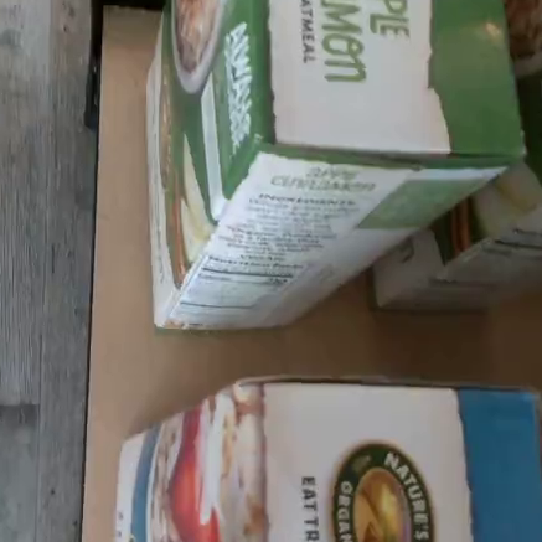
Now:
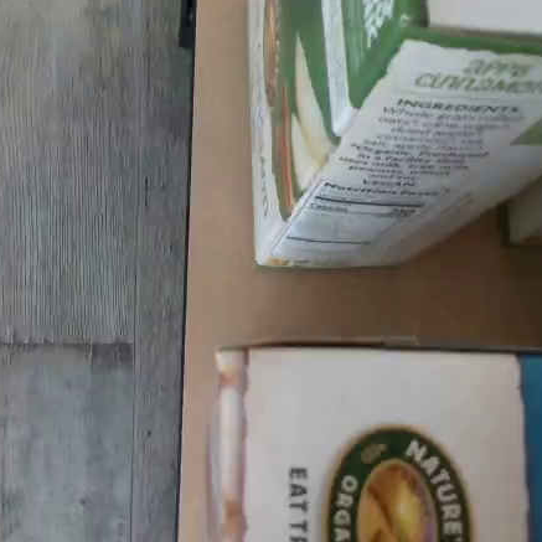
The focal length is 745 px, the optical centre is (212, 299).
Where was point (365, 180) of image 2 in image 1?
[242, 255]
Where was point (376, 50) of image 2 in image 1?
[239, 157]
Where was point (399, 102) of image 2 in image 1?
[261, 196]
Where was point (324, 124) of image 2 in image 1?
[205, 209]
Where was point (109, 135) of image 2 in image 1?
[17, 207]
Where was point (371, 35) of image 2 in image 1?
[235, 145]
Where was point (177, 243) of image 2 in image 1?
[82, 308]
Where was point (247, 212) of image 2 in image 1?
[146, 280]
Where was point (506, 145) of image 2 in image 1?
[350, 229]
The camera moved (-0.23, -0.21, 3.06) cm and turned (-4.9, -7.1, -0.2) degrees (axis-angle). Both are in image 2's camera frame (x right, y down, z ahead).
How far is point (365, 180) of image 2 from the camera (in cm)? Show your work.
Match in image 1: (242, 255)
Lens distortion: small
Corrected for the turn = (242, 255) rotated by (4.9, 7.1, 0.2) degrees = (336, 190)
Shift in x = 336 - 365 = -29 px
Pixels from centre = 336 - 212 = 124 px
Depth = (focal length * move right - pixels from centre * move ahead) / shift = (745 * (-0.23) - 124 * 3.06) / (-29) = (-171.35 - 379.44) / (-29) = -550.79 / (-29) = 19.0 cm
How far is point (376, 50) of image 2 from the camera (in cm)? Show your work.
Match in image 1: (239, 157)
Lens distortion: small
Corrected for the turn = (239, 157) rotated by (4.9, 7.1, 0.2) degrees = (335, 88)
Shift in x = 335 - 376 = -41 px
Pixels from centre = 335 - 212 = 123 px
Depth = (focal length * move right - pixels from centre * move ahead) / shift = (745 * (-0.23) - 123 * 3.06) / (-41) = (-171.35 - 376.38) / (-41) = -547.73 / (-41) = 13.4 cm
